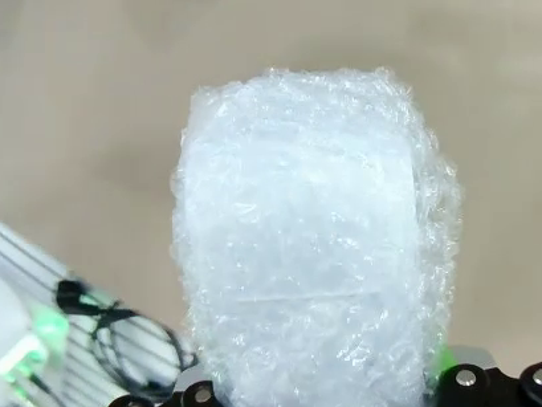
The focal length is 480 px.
From the camera, how far is the spot at (143, 82), in m? Return JSON.

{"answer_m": 0.309}

If I'm looking through this camera, how far away is the spot at (65, 237), in m? Return JSON.

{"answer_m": 0.371}

Is the spot at (89, 44) nearer to the camera than the spot at (211, 165), or the other way round? Return JSON.

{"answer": "spot at (211, 165)"}

